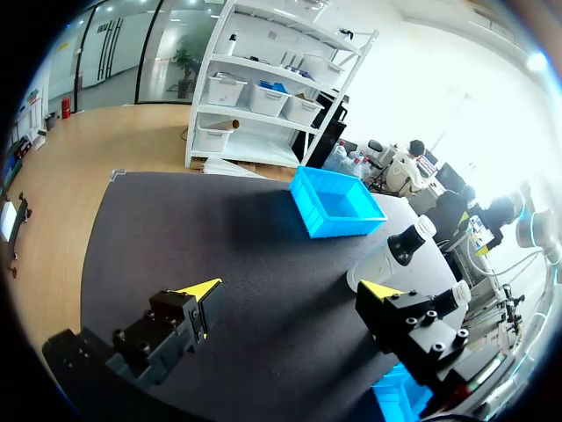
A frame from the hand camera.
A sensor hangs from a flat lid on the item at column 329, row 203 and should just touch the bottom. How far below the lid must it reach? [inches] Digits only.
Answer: 3
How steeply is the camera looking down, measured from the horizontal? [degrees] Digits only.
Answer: 42
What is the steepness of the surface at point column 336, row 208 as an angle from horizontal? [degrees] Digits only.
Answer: 1
